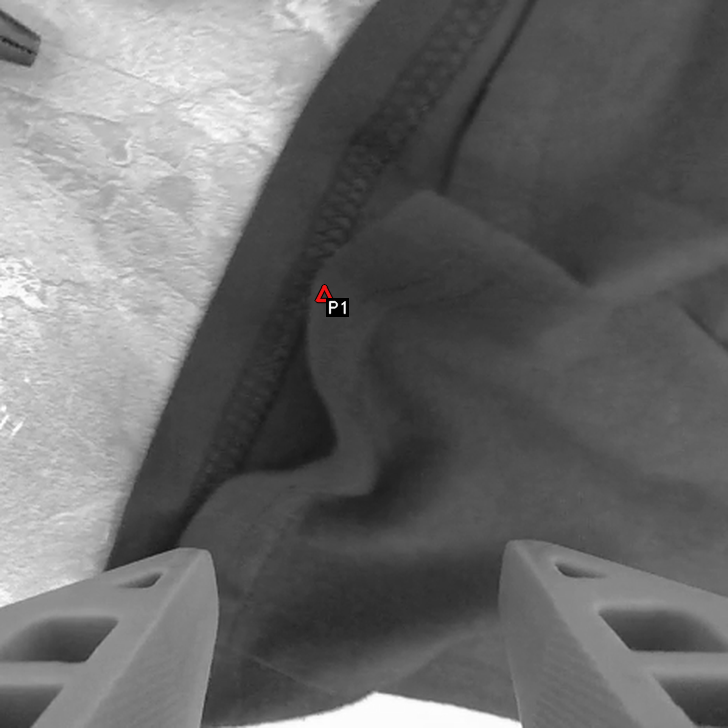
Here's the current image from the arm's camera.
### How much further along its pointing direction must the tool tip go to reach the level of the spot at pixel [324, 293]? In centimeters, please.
roughly 3.1 centimetres

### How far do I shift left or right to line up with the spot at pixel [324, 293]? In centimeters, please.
left by 0.5 centimetres

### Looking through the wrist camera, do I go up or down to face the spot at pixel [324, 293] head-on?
up

